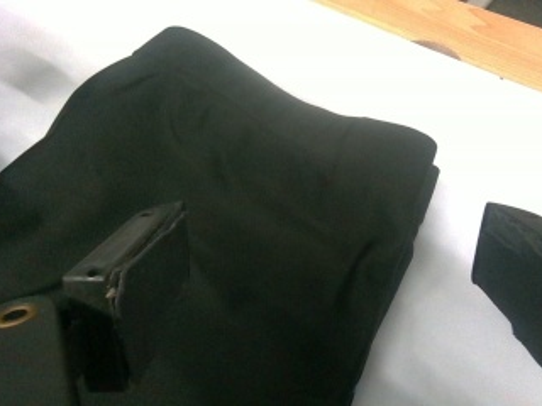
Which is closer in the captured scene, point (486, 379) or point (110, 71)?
point (486, 379)

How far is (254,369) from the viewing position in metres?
0.13

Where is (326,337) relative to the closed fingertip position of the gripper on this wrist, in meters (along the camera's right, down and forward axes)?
(0.004, 0.043, 0.021)

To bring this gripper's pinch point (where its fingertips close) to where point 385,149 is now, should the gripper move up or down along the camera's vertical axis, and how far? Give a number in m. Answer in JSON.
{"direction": "up", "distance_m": 0.031}

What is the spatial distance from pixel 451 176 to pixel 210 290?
0.13 meters

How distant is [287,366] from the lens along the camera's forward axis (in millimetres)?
129

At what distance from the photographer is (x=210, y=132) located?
0.18m

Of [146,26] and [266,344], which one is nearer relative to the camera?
[266,344]

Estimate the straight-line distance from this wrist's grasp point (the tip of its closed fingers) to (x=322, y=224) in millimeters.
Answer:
44

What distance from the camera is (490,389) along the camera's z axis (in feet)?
0.40

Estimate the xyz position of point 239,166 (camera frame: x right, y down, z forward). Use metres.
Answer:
(-0.014, -0.017, 0.173)

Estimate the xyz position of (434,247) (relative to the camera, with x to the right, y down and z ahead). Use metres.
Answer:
(0.071, 0.019, 0.155)

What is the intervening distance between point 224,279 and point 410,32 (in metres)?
0.24

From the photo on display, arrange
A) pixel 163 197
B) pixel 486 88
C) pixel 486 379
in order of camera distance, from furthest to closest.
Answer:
pixel 486 88
pixel 163 197
pixel 486 379

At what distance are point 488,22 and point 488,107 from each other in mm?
122

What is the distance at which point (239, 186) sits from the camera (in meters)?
0.17

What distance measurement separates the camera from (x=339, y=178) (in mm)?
164

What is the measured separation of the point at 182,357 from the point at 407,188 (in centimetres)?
11.3

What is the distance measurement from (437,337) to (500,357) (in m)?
0.02

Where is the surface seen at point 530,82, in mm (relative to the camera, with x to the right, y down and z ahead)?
(179, -83, 240)

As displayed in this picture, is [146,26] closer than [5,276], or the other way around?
[5,276]

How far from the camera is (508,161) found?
179 millimetres

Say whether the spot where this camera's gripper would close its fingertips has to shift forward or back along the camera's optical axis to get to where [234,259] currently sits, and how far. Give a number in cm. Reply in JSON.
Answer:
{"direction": "forward", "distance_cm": 3.9}

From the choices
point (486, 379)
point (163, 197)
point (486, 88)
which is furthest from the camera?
point (486, 88)

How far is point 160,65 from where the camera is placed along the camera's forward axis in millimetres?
211

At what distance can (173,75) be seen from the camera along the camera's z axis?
0.21 m

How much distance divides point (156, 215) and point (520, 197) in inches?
6.56
